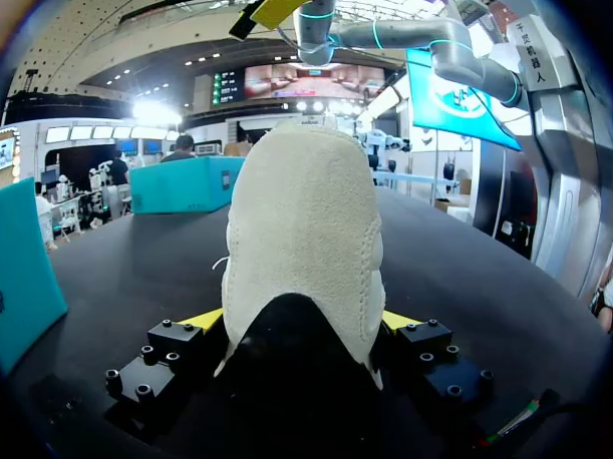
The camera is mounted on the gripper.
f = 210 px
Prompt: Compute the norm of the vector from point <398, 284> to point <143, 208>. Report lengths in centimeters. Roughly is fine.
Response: ~65 cm

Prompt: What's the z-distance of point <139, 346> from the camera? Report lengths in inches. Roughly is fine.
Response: ~4 in

